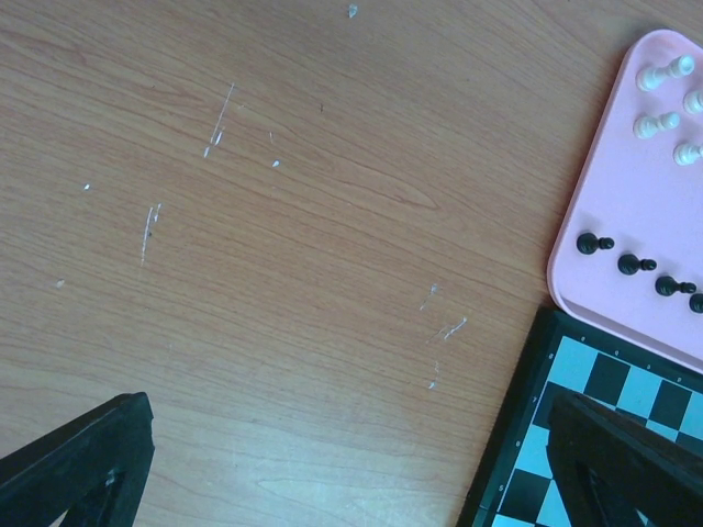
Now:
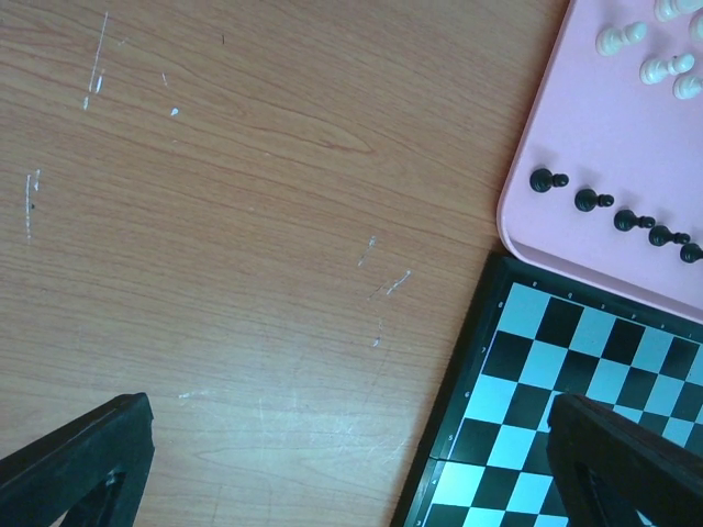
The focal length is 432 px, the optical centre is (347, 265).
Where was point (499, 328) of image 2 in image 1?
[549, 379]
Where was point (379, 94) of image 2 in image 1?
[446, 160]
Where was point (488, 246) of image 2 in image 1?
[538, 301]
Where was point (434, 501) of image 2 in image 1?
out of view
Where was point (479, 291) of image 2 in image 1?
[529, 342]
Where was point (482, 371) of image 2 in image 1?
[533, 421]
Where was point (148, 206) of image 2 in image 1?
[244, 242]
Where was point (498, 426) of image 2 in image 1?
[547, 481]
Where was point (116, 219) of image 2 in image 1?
[216, 250]
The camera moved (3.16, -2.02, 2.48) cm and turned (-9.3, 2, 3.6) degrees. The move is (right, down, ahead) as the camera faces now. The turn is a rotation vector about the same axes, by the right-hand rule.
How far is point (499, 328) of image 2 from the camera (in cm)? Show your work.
In image 1: (549, 379)
Lens distortion: small
With the camera's turn undone = (549, 379) rotated by (9.3, -2, -3.6) degrees = (530, 294)
Shift in y = 294 - 328 = -34 px
Pixels from centre = 294 - 265 = 29 px
Depth = (focal length · move down - pixels from centre · move ahead) / shift = (432 · (-2.02) - 29 · 2.48) / (-34) = (-872.64 - 71.92) / (-34) = -944.56 / (-34) = 27.8 cm
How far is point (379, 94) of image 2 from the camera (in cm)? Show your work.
In image 1: (446, 160)
Lens distortion: small
With the camera's turn undone = (446, 160) rotated by (9.3, -2, -3.6) degrees = (426, 77)
Shift in x = 426 - 379 = 47 px
Pixels from centre = 426 - 347 = 79 px
Depth = (focal length · move right - pixels from centre · move ahead) / shift = (432 · 3.16 - 79 · 2.48) / 47 = (1365.12 - 195.92) / 47 = 1169.2 / 47 = 24.9 cm
